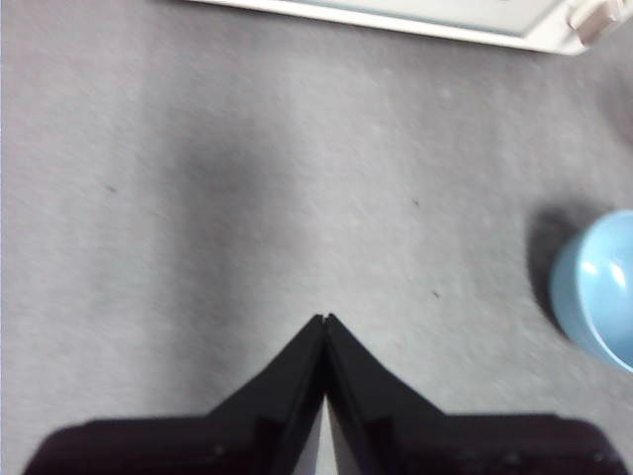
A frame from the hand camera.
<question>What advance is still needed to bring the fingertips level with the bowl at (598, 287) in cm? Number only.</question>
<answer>23</answer>
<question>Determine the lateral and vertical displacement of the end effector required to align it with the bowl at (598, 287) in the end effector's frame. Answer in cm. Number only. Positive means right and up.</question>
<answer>[23, -10]</answer>
